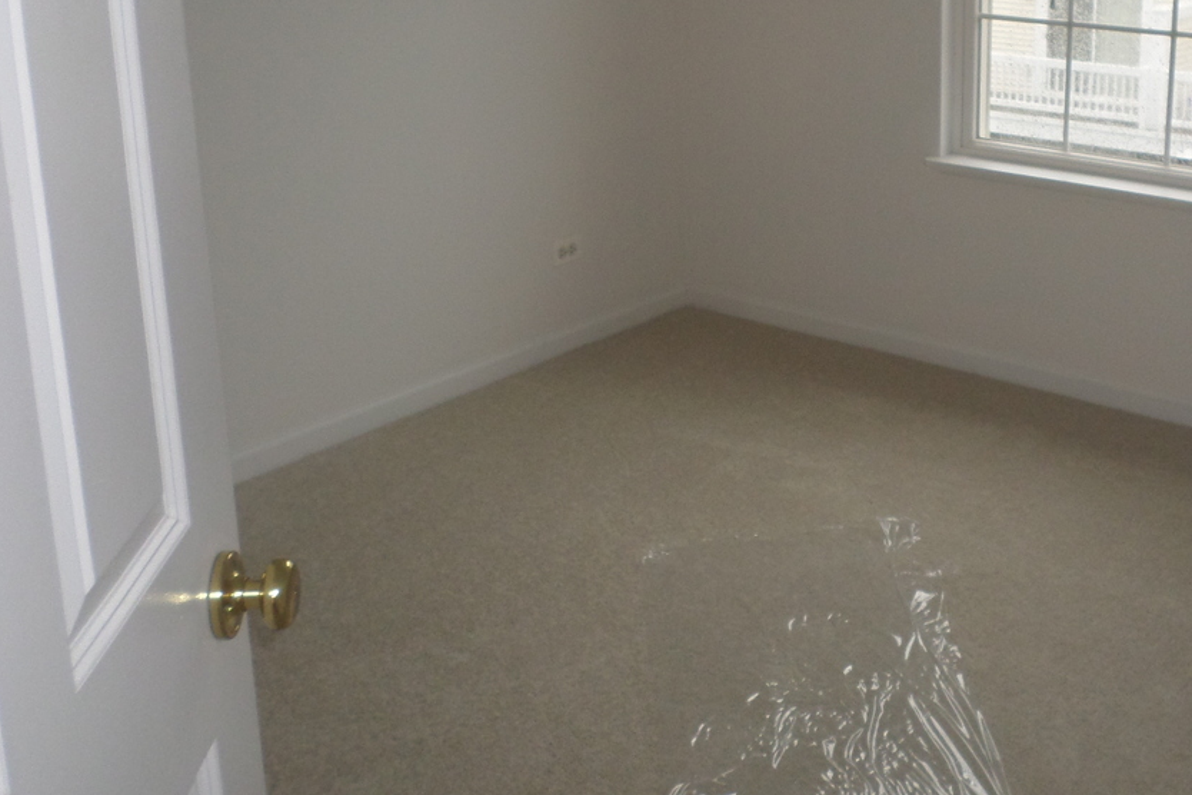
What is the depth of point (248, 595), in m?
1.12
